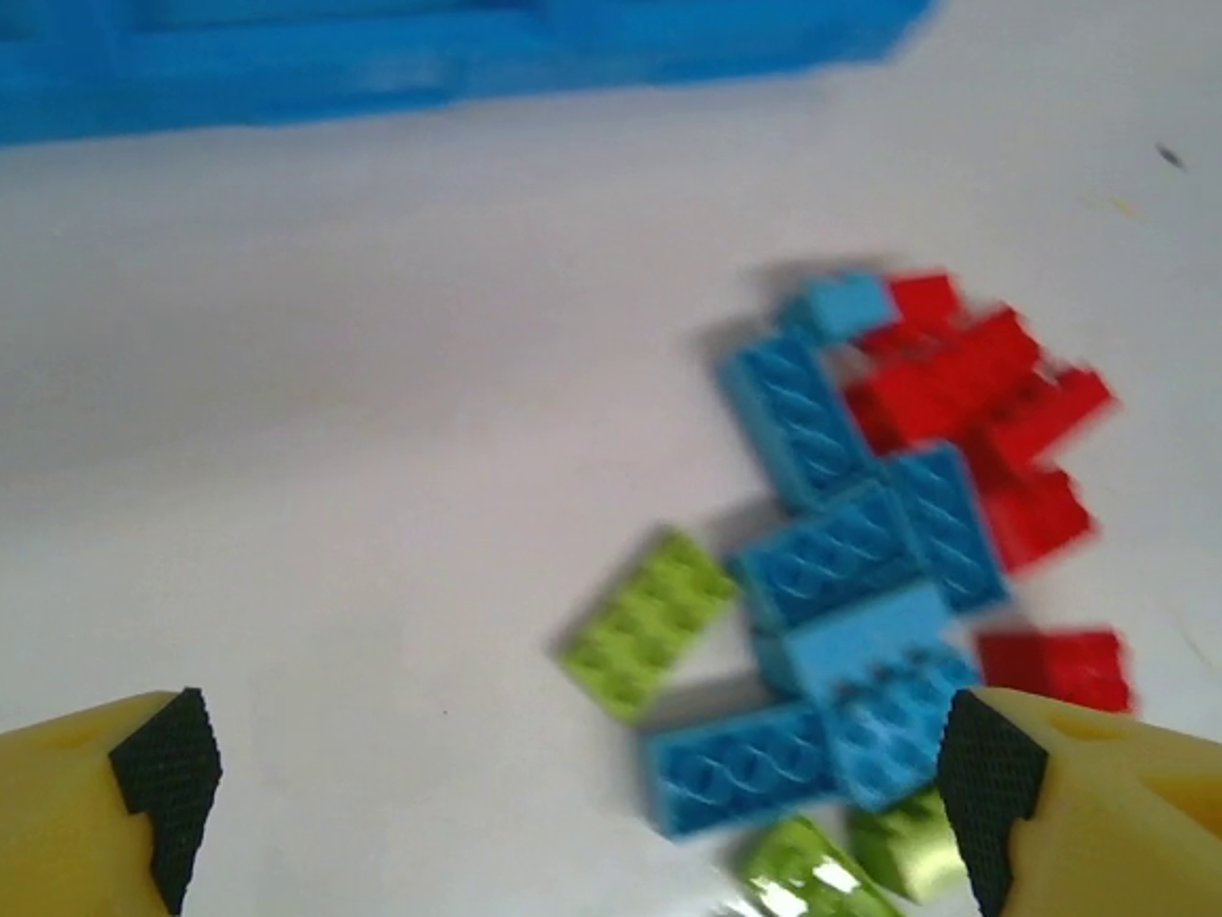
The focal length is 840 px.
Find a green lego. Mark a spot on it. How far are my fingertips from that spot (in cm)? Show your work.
Where the fingertips would meet: pixel (572, 732), depth ~ 9.4 cm
Green lego: pixel (654, 620), depth ~ 28.8 cm
Forward = object depth - fingertip depth = 28.8 - 9.4 = 19.4 cm
Right of the fingertips ~ 3.1 cm
Down from the fingertips ~ 3.4 cm
Total distance = sqrt(forward**2 + right**2 + down**2) = sqrt(19.4**2 + 3.1**2 + 3.4**2) = 19.9 cm
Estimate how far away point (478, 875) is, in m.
0.263
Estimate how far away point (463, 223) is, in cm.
31.8
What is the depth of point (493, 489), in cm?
29.6
